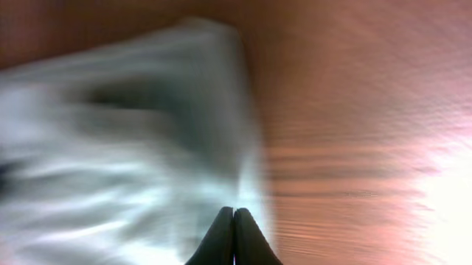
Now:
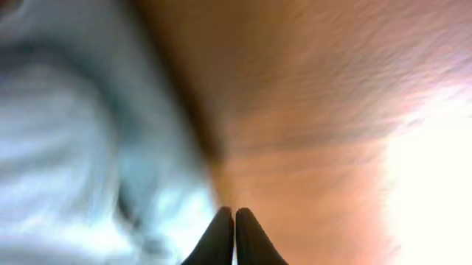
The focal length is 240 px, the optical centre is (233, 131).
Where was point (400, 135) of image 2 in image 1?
[462, 177]
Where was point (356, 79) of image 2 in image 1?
[422, 120]
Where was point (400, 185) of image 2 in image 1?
[457, 226]
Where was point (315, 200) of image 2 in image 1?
[362, 229]
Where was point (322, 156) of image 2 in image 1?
[376, 188]
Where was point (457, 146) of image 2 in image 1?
out of view
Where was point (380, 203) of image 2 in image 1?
[433, 241]
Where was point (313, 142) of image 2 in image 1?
[369, 174]
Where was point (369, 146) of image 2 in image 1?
[427, 185]
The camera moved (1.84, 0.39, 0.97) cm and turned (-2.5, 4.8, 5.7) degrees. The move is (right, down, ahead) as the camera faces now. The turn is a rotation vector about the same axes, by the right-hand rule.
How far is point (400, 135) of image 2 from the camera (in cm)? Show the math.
Same point in image 1: (462, 177)
Lens distortion: small
Corrected for the turn = (462, 177) rotated by (2.5, -4.8, -5.7) degrees = (428, 143)
Shift in x = 428 - 400 = 28 px
Pixels from centre = 428 - 233 = 195 px
Depth = (focal length * move right - pixels from centre * move ahead) / shift = (240 * 1.84 - 195 * 0.97) / 28 = (441.6 - 189.15) / 28 = 252.45 / 28 = 9.0 cm
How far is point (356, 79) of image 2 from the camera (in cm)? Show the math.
Same point in image 1: (422, 120)
Lens distortion: small
Corrected for the turn = (422, 120) rotated by (2.5, -4.8, -5.7) degrees = (390, 94)
Shift in x = 390 - 356 = 34 px
Pixels from centre = 390 - 233 = 157 px
Depth = (focal length * move right - pixels from centre * move ahead) / shift = (240 * 1.84 - 157 * 0.97) / 34 = (441.6 - 152.29) / 34 = 289.31 / 34 = 8.5 cm
